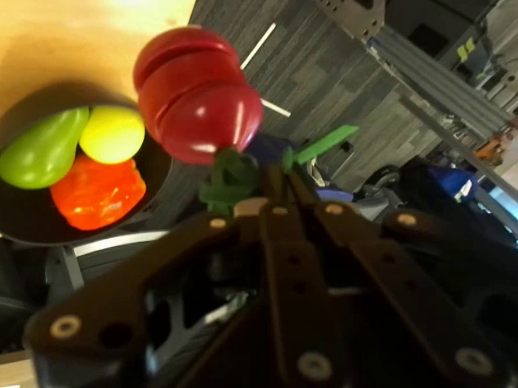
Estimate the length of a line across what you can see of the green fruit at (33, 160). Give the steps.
True size ≈ 7.6 cm
Opposite edges: (5, 180), (84, 128)
Size in the image = sqrt((84 - 5)^2 + (180 - 128)^2) = 95 px
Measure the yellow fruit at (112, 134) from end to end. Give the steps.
True size ≈ 5.3 cm
Opposite edges: (102, 162), (124, 107)
Size in the image = sqrt((124 - 102)^2 + (162 - 107)^2) = 59 px
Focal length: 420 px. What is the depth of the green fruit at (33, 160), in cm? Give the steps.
Distance from the camera = focal length * true size / size in the image = 420 * 7.6 / 95 = 33.6 cm
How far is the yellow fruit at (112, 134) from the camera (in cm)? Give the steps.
Distance from the camera = focal length * true size / size in the image = 420 * 5.3 / 59 = 37.7 cm
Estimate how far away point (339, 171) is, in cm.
267.1
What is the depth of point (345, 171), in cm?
272.7
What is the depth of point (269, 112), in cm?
197.0
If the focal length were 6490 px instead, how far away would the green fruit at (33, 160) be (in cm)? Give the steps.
Distance from the camera = focal length * true size / size in the image = 6490 * 7.6 / 95 = 519.2 cm
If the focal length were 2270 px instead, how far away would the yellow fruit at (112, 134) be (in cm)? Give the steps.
Distance from the camera = focal length * true size / size in the image = 2270 * 5.3 / 59 = 203.9 cm
